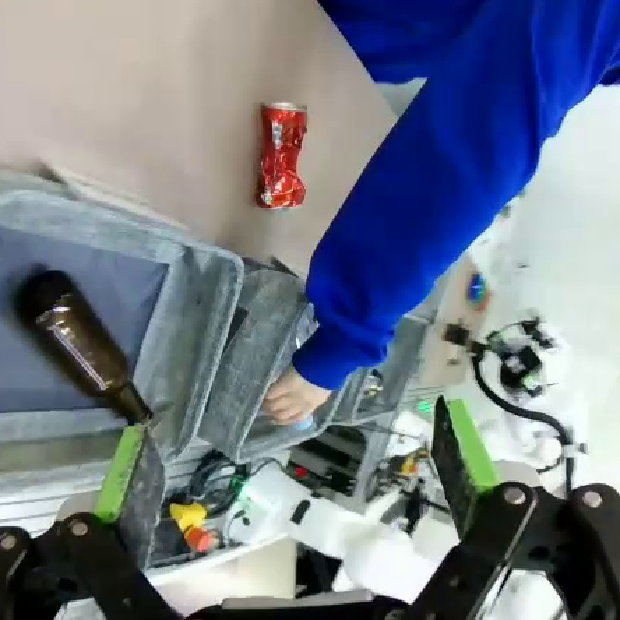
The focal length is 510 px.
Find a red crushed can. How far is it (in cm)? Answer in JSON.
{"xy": [281, 157], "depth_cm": 55.9}
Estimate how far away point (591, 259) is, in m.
3.192
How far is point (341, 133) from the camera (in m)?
0.714
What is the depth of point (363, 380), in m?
0.866
